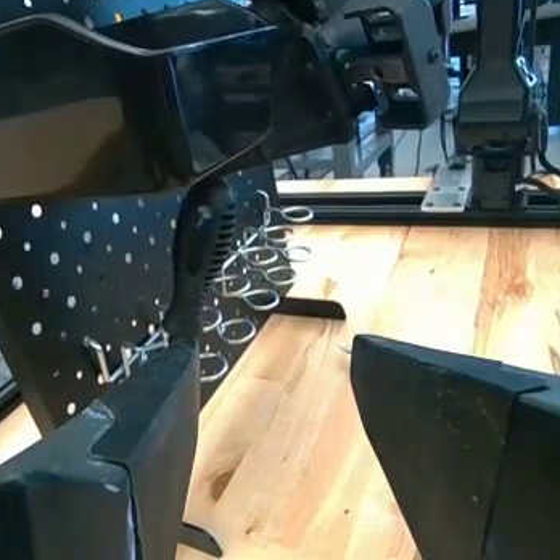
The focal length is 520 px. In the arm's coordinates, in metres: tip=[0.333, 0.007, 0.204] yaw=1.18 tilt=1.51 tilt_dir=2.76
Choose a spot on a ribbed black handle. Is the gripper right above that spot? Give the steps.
Ribbed black handle: pixel (216, 208)
Going straight down, the gripper lands: below the image
Gap right in the image ≈ -0.020 m
Gap up in the image ≈ 0.148 m
Image right, in the arm's axes = (cos(yaw), sin(yaw)) = (cos(1.18), sin(1.18)) = (0.381, 0.925)
Image up, in the arm's axes = (-sin(yaw), cos(yaw)) = (-0.925, 0.381)
Move = gap right × image right + gap up × image up = -0.020 × (0.381, 0.925) + 0.148 × (-0.925, 0.381) = (-0.145, 0.038) m
New position = tip + move = (0.333, 0.007) + (-0.145, 0.038) = (0.188, 0.045) m
Length of the move = √((-0.145)² + 0.038²) = 0.150 m
Lined up (within 0.02 m)? 0.150 ≥ 0.02, so no
